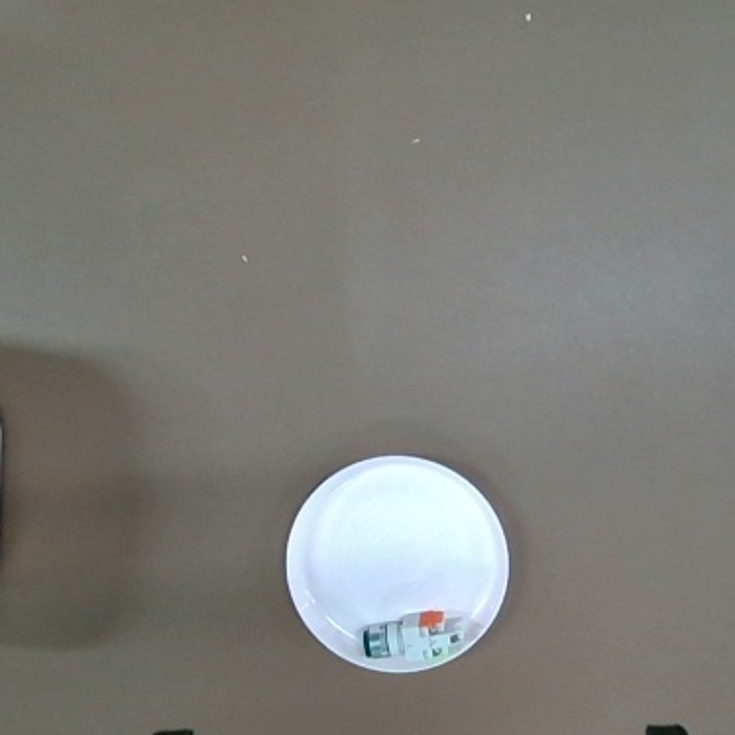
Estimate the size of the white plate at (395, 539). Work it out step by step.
Physical size ≈ 18.3 cm
Edge pixels: (287, 564), (508, 564)
Apparent size = 508 - 287 = 221 px
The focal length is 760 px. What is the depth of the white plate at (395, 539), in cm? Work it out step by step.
Distance from the camera = focal length · physical size / apparent size = 760 · 18.3 / 221 = 62.9 cm
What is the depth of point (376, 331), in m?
0.62
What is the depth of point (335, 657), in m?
0.66
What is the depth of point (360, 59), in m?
0.60
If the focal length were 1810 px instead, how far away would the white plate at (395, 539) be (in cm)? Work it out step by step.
Distance from the camera = focal length · physical size / apparent size = 1810 · 18.3 / 221 = 149.9 cm
